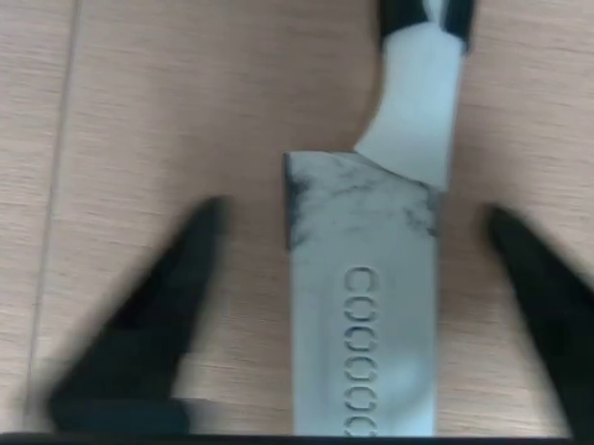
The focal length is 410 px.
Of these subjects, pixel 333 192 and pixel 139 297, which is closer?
pixel 139 297

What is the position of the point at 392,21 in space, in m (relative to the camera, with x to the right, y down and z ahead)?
(0.029, -0.060, 0.118)

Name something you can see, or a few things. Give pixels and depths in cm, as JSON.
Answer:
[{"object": "blade", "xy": [359, 308], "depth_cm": 11.5}]

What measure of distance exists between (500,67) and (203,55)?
3.68 inches

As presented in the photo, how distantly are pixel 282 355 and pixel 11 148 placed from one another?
0.102 m

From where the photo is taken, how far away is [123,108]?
0.125m

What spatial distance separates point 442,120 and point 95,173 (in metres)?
0.105

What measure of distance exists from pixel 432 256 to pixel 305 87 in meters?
0.064

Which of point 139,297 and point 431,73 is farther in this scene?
point 431,73

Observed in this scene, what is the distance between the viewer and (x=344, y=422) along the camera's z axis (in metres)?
0.116

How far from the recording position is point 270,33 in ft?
0.410

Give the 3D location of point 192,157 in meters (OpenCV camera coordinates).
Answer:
(-0.031, -0.020, 0.125)

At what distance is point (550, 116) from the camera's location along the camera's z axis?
12.4 cm

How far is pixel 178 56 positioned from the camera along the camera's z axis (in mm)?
125

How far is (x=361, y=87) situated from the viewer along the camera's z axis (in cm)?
12.4

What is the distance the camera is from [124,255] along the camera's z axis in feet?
0.408

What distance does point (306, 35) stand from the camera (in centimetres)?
12.5

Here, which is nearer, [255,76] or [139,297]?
[139,297]
